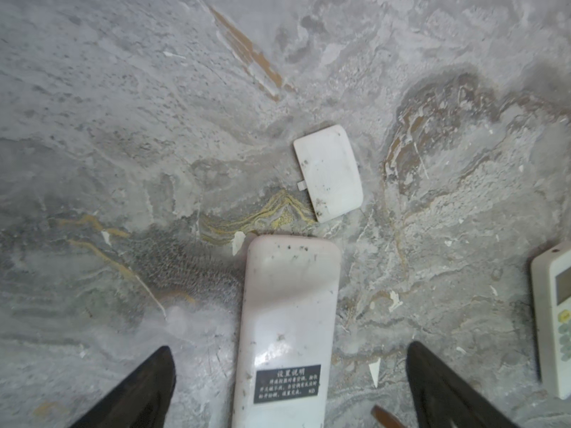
When adding a border on one side to centre the white remote control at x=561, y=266, which side is left without a border, right or left?
Left
Would the white remote control be in the half of this photo touching the neighbouring image if the neighbour went on the left?
No
